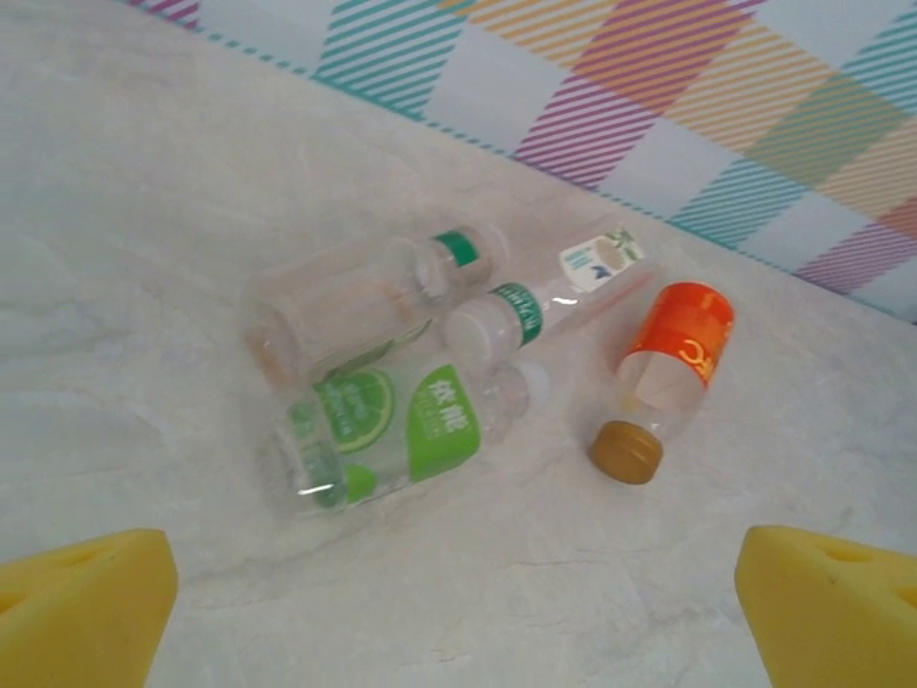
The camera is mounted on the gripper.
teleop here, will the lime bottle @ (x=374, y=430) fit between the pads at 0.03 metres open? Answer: no
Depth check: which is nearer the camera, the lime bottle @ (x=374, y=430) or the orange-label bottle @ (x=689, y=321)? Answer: lime bottle
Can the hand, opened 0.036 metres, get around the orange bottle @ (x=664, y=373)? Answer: no
